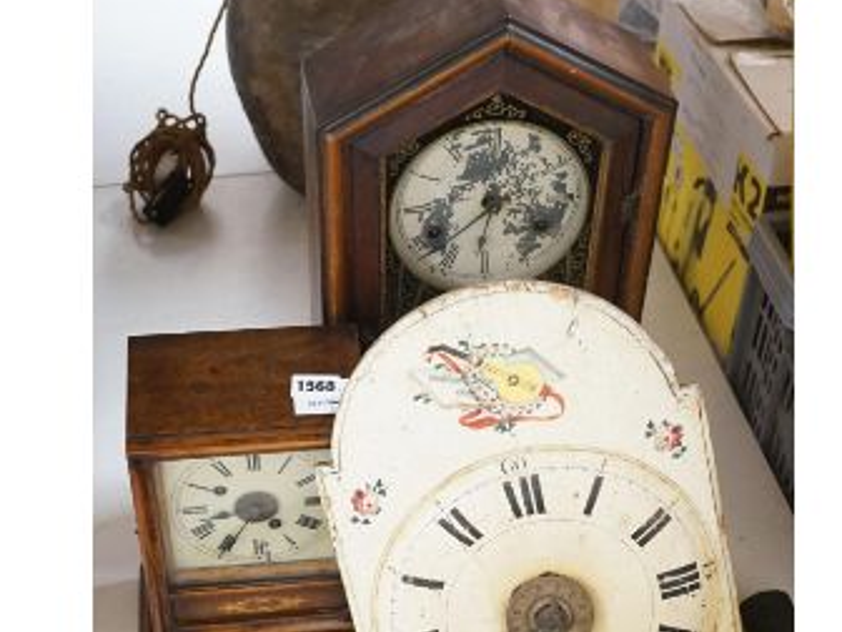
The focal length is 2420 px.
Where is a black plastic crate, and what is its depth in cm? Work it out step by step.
Location: (768, 347)
Opposite edges: (765, 216), (790, 502)
Apparent size = sqrt((790 - 765)**2 + (502 - 216)**2) = 287 px
Actual size ~ 24.2 cm
Depth = focal length * actual size / apparent size = 2420 * 24.2 / 287 = 204.1 cm
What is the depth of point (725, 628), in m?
1.754
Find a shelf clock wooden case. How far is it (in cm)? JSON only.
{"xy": [234, 512], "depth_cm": 176.4}
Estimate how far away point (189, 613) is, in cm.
180.8
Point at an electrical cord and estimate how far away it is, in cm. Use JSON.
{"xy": [174, 154], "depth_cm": 225.6}
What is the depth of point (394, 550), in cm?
170.7
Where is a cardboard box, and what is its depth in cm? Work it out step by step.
Location: (722, 154)
Opposite edges: (717, 352), (727, 16)
Apparent size = sqrt((727 - 717)**2 + (352 - 16)**2) = 336 px
Actual size ~ 29.4 cm
Depth = focal length * actual size / apparent size = 2420 * 29.4 / 336 = 211.8 cm
